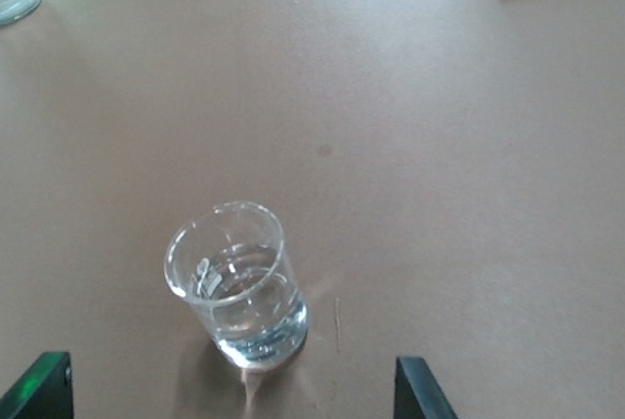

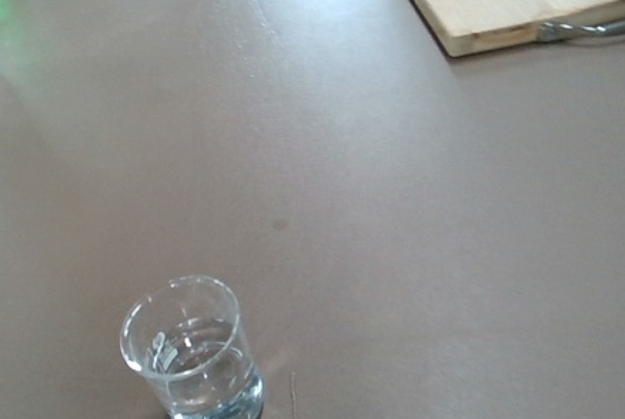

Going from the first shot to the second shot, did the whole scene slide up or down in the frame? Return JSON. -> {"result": "down"}
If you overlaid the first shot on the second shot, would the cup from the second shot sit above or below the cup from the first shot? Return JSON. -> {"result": "below"}
